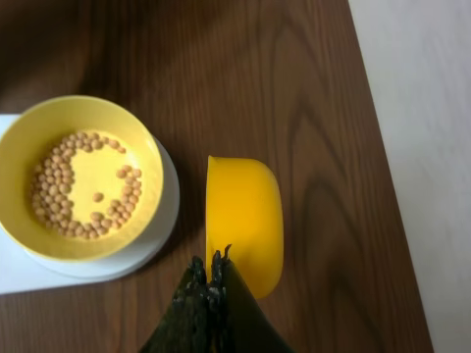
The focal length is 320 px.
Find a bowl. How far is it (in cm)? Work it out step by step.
Pixel: (71, 114)
Edges: (76, 96), (76, 260)
Apparent size = 260 - 96 = 164 px
Physical size ≈ 12.1 cm
Distance from the camera = focal length × physical size / apparent size = 320 × 12.1 / 164 = 23.6 cm
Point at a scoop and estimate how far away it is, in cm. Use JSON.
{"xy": [243, 202], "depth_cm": 12.9}
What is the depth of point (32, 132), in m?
0.239
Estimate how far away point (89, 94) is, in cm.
32.3
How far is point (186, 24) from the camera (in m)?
0.363
